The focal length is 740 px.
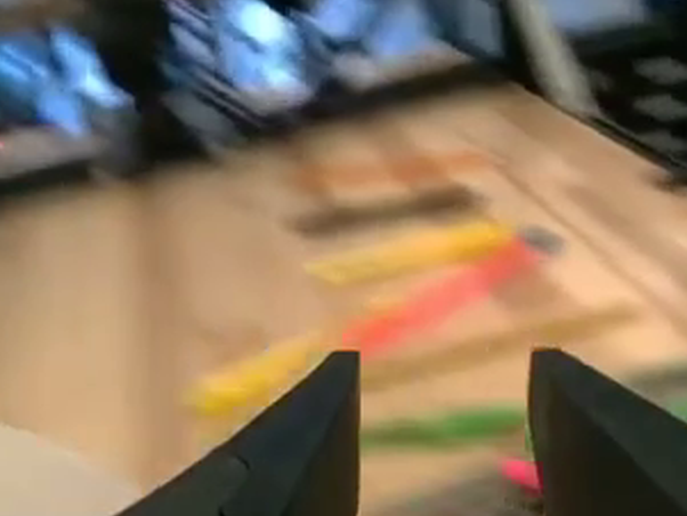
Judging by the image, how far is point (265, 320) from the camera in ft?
1.516

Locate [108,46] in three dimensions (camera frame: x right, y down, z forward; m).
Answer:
(-0.200, -0.181, 0.643)

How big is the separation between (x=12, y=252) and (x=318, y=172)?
25.7 cm

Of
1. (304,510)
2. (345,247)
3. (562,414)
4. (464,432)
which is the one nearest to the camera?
(304,510)

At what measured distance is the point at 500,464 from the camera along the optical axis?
1.073 feet

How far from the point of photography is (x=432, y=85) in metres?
0.774

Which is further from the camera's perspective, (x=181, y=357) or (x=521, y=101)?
(x=521, y=101)

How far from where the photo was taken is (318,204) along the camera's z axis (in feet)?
1.947

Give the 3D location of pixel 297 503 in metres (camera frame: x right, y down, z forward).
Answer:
(-0.004, 0.021, 0.064)

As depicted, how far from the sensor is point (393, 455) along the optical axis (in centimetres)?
34.5

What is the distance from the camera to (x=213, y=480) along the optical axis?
0.223 ft

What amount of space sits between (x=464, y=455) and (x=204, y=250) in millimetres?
289

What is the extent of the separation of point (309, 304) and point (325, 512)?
395 millimetres

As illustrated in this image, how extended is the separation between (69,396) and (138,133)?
339 millimetres

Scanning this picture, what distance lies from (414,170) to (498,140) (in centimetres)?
8.6

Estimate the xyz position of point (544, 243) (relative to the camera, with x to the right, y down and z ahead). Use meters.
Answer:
(0.134, -0.010, 0.485)

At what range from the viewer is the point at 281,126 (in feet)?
2.422

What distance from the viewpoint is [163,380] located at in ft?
1.406

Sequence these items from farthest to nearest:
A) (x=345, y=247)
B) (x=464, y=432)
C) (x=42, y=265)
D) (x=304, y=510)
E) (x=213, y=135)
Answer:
(x=213, y=135) > (x=42, y=265) > (x=345, y=247) > (x=464, y=432) > (x=304, y=510)

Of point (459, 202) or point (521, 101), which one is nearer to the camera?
point (459, 202)

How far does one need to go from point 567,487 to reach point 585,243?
1.354 ft

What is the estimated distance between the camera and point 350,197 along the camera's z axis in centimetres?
59.7

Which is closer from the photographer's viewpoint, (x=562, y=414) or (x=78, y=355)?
(x=562, y=414)
